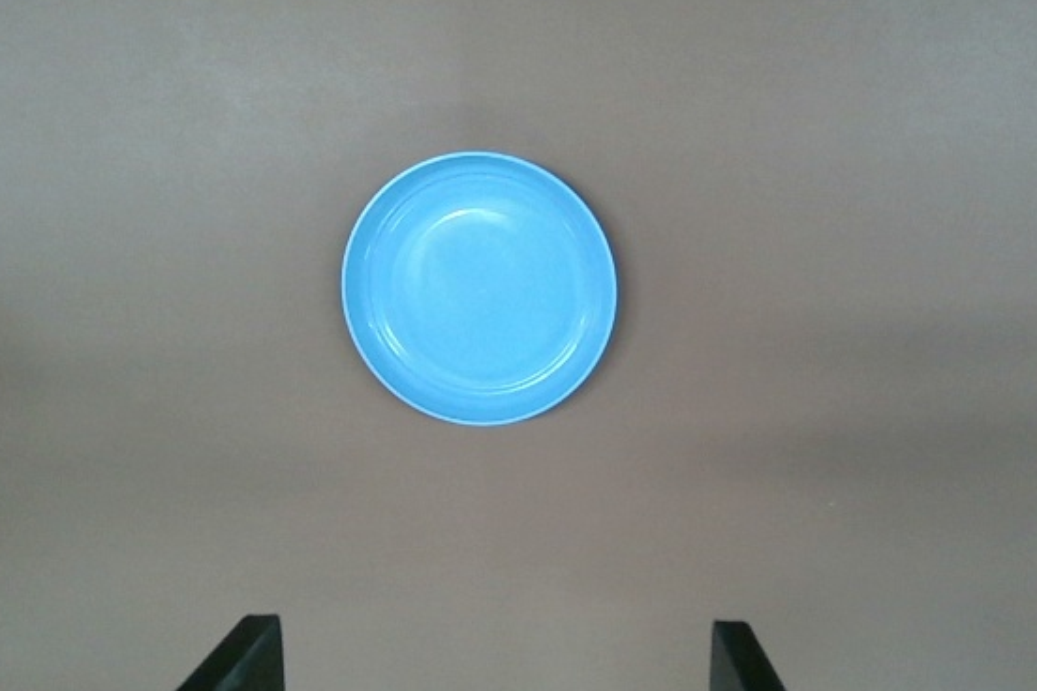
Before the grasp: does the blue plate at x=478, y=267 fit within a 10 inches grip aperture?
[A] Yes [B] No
A
